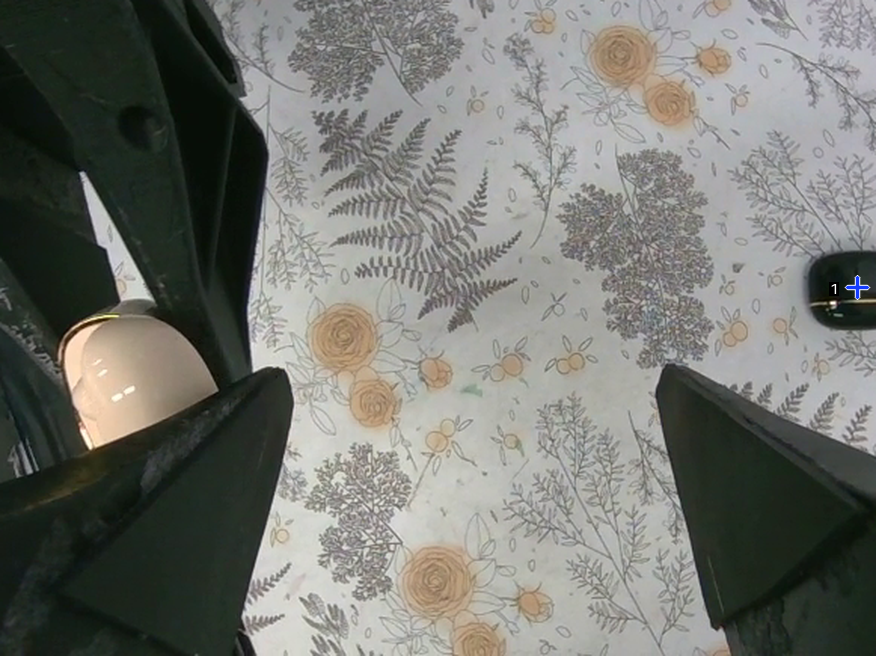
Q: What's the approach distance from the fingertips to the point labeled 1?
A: Approx. 0.152 m.
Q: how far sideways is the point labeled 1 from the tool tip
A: Right 0.209 m.
